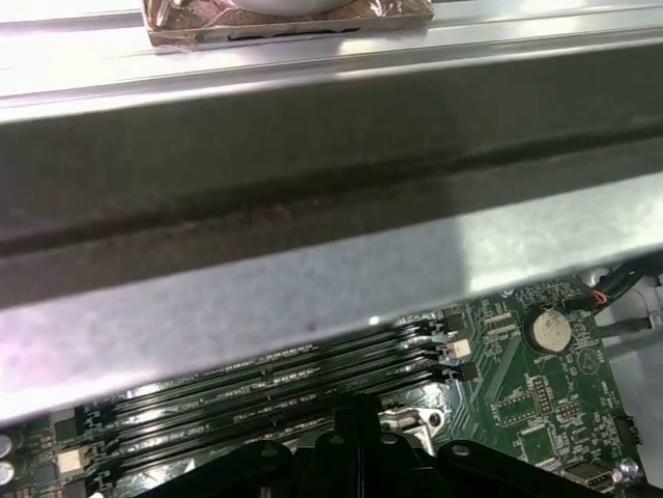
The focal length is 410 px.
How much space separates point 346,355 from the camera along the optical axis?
0.579 feet

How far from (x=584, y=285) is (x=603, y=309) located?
27 mm

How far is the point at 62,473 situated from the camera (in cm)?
13.8

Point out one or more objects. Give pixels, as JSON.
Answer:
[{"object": "grey metal case wall", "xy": [310, 206]}]

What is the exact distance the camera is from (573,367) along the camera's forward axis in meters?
0.198

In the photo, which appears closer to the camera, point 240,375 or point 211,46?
point 240,375

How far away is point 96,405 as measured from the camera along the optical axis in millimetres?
150

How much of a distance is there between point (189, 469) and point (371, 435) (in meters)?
0.091

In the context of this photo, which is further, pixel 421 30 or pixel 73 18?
pixel 421 30

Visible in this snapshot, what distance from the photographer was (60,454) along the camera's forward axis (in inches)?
5.42

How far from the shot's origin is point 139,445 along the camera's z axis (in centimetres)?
15.7

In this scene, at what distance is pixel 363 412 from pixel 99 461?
0.323ft

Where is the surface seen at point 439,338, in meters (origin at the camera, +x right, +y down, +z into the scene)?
(0.047, 0.036, 0.176)

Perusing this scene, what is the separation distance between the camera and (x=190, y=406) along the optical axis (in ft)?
0.535

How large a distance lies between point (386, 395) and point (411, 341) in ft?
0.084

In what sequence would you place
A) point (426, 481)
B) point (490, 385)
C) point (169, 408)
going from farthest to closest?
1. point (490, 385)
2. point (169, 408)
3. point (426, 481)

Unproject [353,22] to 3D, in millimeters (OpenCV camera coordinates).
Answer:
(13, -129, 226)

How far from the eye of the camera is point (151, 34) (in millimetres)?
206
